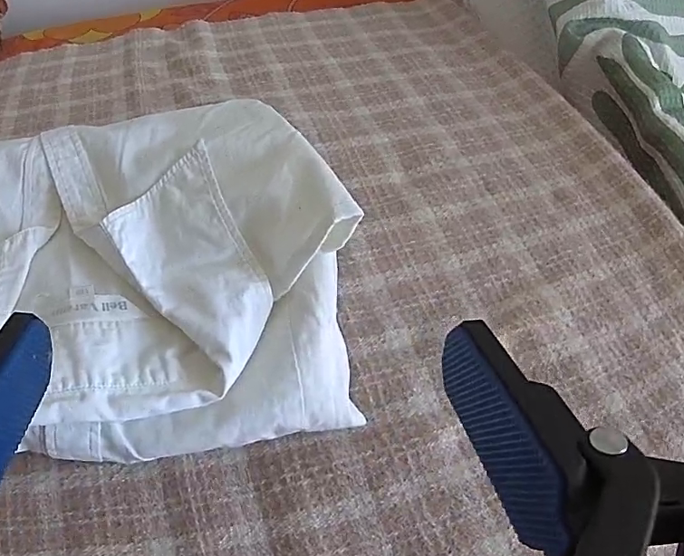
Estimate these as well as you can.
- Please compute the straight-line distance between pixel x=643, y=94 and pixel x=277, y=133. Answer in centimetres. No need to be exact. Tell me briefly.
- I get 33 centimetres.
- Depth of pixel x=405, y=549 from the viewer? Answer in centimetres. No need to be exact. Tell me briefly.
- 22 centimetres, roughly.
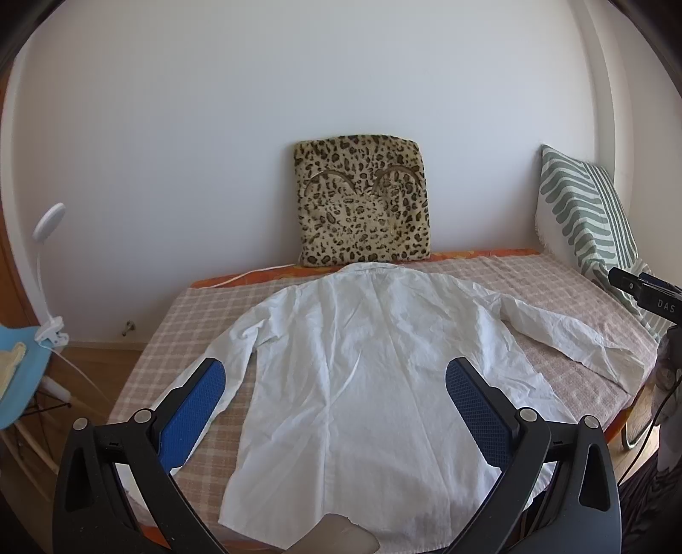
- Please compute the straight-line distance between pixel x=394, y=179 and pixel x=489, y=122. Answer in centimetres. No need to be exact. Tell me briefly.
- I get 44 centimetres.
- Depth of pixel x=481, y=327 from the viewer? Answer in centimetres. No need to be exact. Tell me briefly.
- 40 centimetres, roughly.
